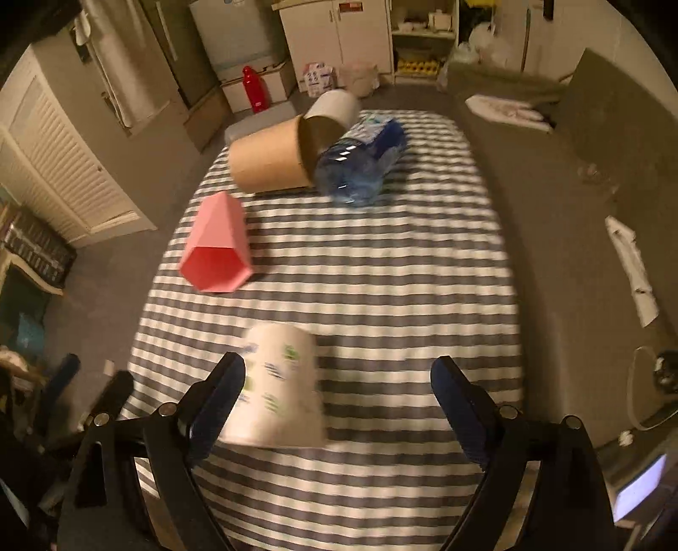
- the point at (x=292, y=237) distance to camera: 26.4 centimeters
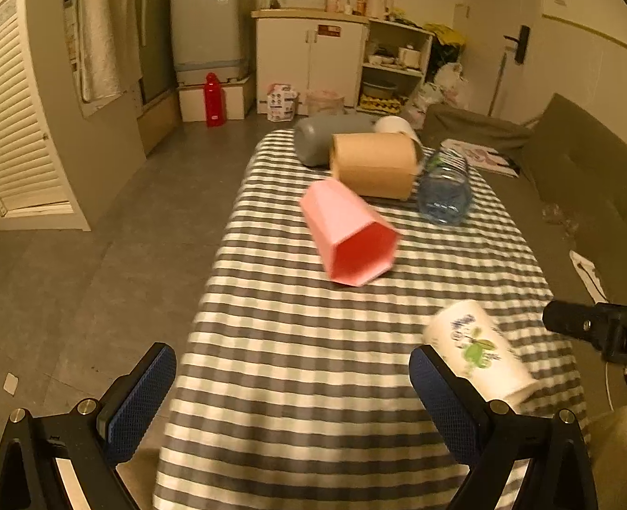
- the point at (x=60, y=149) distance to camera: 69.2 centimeters
